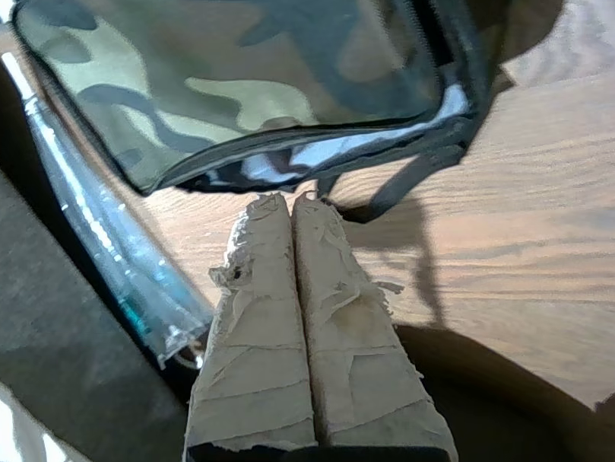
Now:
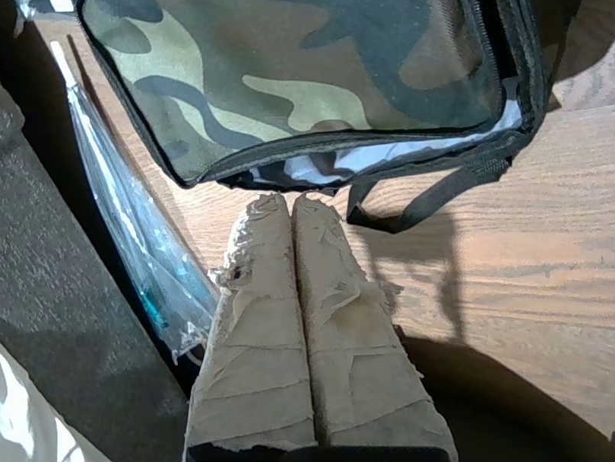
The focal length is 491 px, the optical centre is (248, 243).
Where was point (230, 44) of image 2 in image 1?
[169, 47]
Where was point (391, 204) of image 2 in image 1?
[358, 194]
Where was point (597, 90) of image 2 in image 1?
[548, 65]
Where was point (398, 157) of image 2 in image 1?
[352, 149]
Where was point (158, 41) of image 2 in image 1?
[97, 49]
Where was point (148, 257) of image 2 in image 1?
[125, 264]
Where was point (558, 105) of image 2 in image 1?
[511, 84]
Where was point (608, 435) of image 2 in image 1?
[591, 407]
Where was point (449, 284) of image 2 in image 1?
[424, 269]
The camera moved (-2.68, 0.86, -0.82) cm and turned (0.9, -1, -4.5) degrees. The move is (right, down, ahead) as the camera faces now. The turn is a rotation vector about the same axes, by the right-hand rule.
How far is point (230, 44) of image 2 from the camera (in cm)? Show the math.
Same point in image 1: (169, 47)
Lens distortion: small
With the camera's turn undone = (169, 47) rotated by (-0.9, 1, 4.5) degrees = (193, 51)
Parallax in x = 193 - 230 = -37 px
Pixels from centre = 193 - 248 = -55 px
Depth = (focal length · move right - pixels from centre · move ahead) / parallax = (491 · (-2.68) - (-55) · (-0.82)) / (-37) = (-1315.88 - 45.1) / (-37) = -1360.98 / (-37) = 36.8 cm
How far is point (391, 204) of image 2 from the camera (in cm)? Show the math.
Same point in image 1: (358, 194)
Lens distortion: small
With the camera's turn undone = (358, 194) rotated by (-0.9, 1, 4.5) degrees = (370, 211)
Parallax in x = 370 - 391 = -21 px
Pixels from centre = 370 - 248 = 122 px
Depth = (focal length · move right - pixels from centre · move ahead) / parallax = (491 · (-2.68) - 122 · (-0.82)) / (-21) = (-1315.88 - (-100.04)) / (-21) = -1215.84 / (-21) = 57.9 cm
